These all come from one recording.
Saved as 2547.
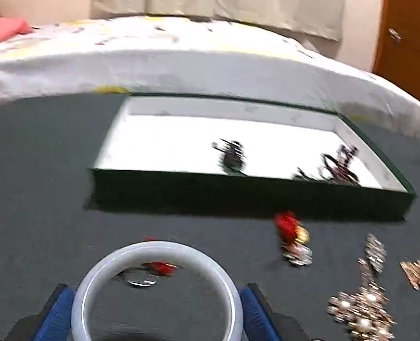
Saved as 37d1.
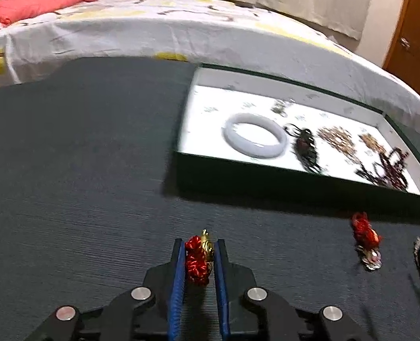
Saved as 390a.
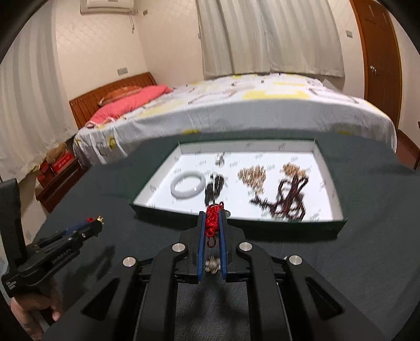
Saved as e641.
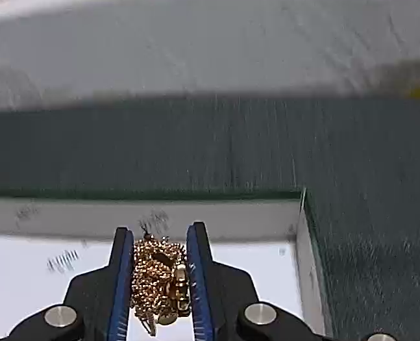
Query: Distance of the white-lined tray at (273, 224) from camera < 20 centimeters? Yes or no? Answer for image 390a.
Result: yes
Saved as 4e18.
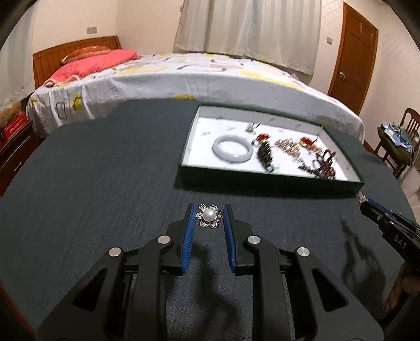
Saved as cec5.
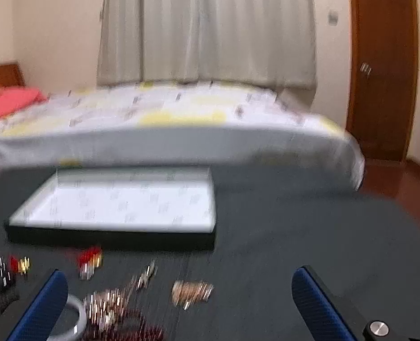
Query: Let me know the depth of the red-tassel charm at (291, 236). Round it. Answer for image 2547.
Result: 22 centimeters
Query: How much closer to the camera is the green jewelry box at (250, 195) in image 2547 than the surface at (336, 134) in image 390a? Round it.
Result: 11 centimeters
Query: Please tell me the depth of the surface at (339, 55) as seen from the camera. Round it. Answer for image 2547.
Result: 197 centimeters
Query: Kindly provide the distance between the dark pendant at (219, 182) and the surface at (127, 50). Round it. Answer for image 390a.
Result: 237 centimeters
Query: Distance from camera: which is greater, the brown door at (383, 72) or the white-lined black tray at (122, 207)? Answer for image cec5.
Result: the brown door
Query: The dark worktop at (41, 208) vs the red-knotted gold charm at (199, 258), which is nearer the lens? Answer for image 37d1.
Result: the red-knotted gold charm
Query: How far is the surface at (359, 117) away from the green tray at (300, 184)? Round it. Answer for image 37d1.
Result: 27 centimeters
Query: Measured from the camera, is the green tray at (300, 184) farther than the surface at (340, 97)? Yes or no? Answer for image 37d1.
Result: no
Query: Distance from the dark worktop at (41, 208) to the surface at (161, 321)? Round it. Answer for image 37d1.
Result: 14 centimeters
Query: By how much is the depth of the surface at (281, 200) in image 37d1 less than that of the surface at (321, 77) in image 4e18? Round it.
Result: 130 centimeters
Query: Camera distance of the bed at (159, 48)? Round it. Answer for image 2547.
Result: 59 centimeters
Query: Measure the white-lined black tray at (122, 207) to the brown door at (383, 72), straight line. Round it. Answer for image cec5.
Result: 248 centimeters
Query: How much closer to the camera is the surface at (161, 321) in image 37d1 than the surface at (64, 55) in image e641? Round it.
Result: 30 centimeters
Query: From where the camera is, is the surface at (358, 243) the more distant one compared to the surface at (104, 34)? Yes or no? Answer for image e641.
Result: no
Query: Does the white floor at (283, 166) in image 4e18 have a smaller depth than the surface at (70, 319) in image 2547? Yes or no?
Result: no
